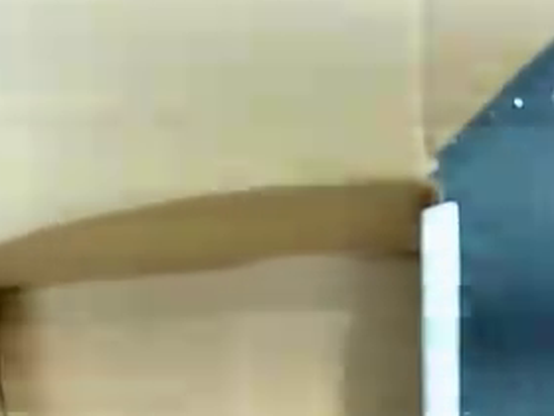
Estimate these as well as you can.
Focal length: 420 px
Tell me the distance from the viewpoint to the spot at [499, 56]. [m]
=> 0.11
I'd like the distance from the camera to the spot at [503, 341]. [m]
=> 0.09
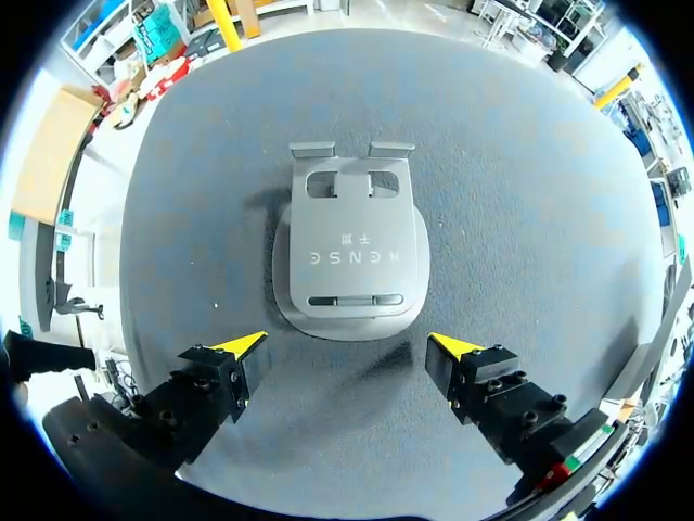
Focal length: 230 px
Tell me the distance from the viewpoint to the spot at [332, 323]. [m]
=> 0.11
I'd like the distance from the camera to the spot at [308, 143]. [m]
=> 0.09
